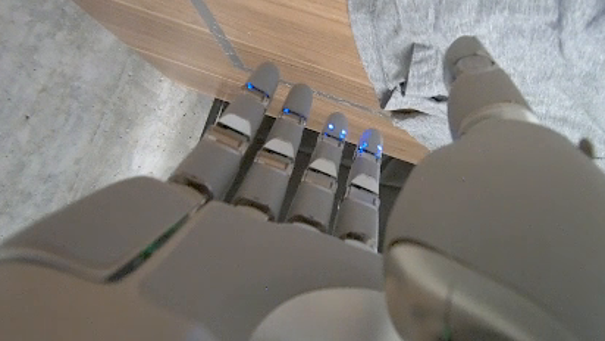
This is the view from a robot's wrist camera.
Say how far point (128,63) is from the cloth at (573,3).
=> 60.0 centimetres.
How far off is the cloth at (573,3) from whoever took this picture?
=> 15.8 centimetres.
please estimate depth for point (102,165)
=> 59.2 centimetres.
